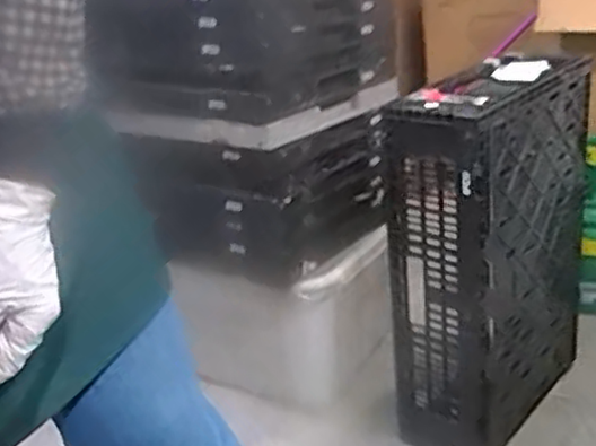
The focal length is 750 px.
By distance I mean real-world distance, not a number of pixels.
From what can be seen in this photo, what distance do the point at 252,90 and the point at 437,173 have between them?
297 mm

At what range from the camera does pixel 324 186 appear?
1280mm

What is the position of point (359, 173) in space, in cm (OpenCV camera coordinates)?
(11.2, -9.0, 137.3)

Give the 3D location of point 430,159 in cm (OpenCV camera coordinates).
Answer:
(19.0, -9.1, 108.4)

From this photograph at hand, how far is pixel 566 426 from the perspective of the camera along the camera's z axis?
53.52 inches

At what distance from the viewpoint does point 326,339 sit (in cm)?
141.0

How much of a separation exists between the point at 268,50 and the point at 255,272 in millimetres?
385

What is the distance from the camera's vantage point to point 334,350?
1.405 meters

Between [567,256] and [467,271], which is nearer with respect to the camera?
[467,271]

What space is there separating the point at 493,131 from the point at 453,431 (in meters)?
0.519

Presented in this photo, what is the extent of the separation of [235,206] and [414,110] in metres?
0.354

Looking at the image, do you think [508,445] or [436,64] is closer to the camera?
[508,445]

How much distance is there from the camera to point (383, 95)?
136.9 cm

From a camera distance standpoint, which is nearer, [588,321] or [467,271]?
[467,271]

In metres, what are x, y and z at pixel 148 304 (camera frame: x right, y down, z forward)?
(-0.115, 0.062, 0.578)

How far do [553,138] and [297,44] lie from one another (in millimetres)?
439

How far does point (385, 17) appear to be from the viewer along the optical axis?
1342 mm

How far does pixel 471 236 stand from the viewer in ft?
3.572

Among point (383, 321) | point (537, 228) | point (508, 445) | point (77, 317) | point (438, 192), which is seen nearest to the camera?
point (77, 317)

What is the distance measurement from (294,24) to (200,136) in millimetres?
231

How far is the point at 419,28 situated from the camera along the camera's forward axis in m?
2.708

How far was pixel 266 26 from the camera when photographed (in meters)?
1.096

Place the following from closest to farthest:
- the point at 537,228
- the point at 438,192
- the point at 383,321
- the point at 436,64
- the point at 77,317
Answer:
the point at 77,317
the point at 438,192
the point at 537,228
the point at 383,321
the point at 436,64
